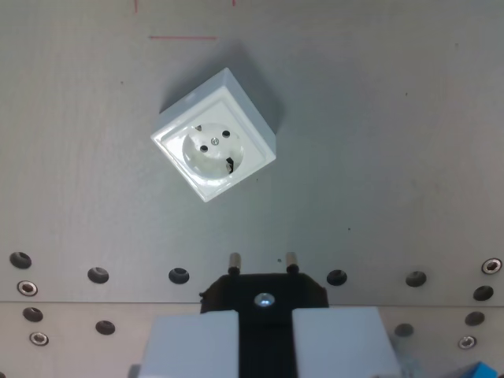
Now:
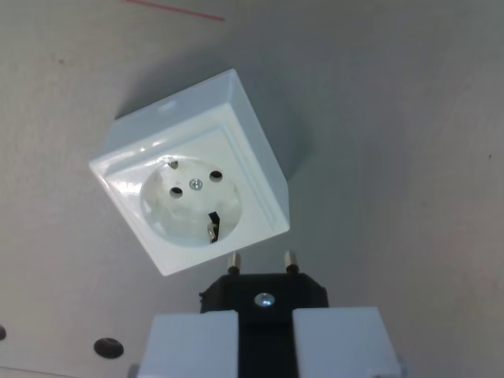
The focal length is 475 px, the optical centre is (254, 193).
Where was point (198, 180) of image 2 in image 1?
[215, 138]
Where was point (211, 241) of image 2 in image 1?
[229, 172]
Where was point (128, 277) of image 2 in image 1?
[183, 220]
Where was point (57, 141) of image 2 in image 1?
[126, 133]
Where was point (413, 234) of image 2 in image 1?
[369, 157]
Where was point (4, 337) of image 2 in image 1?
[107, 279]
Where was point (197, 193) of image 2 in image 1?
[216, 147]
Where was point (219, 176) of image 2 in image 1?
[228, 133]
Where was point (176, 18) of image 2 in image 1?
[186, 42]
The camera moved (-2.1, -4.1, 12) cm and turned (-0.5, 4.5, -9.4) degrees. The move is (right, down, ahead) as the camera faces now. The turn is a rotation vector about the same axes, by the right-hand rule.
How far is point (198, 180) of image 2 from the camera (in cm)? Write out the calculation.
In image 1: (215, 138)
Lens distortion: small
Corrected for the turn = (215, 138) rotated by (0.5, -4.5, 9.4) degrees = (187, 125)
Parallax in y = 125 - 180 = -55 px
Pixels from centre = 125 - 193 = -68 px
Depth = (focal length * move down - pixels from centre * move ahead) / parallax = (475 * (-4.1) - (-68) * 12) / (-55) = (-1947.5 - (-816)) / (-55) = -1131.5 / (-55) = 20.6 cm
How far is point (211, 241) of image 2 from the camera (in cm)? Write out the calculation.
In image 1: (229, 172)
Lens distortion: small
Corrected for the turn = (229, 172) rotated by (0.5, -4.5, 9.4) degrees = (196, 161)
Parallax in y = 161 - 241 = -80 px
Pixels from centre = 161 - 193 = -32 px
Depth = (focal length * move down - pixels from centre * move ahead) / parallax = (475 * (-4.1) - (-32) * 12) / (-80) = (-1947.5 - (-384)) / (-80) = -1563.5 / (-80) = 19.5 cm
